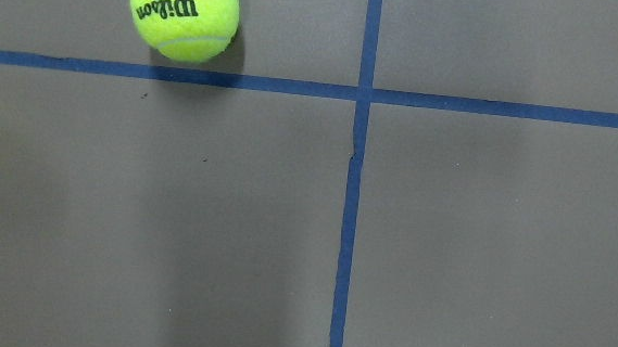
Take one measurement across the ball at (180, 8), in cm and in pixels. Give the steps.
True span ≈ 6.4 cm
Opposite edges: (131, 8), (238, 8)
Span in pixels = 238 − 131 = 107 px
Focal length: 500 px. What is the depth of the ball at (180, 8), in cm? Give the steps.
Distance = focal length × true span / span in pixels = 500 × 6.4 / 107 = 29.9 cm
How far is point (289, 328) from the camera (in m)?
0.364
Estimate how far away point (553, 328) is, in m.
0.358
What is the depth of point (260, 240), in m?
0.364
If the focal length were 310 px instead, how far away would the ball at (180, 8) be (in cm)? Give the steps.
Distance = focal length × true span / span in pixels = 310 × 6.4 / 107 = 18.5 cm
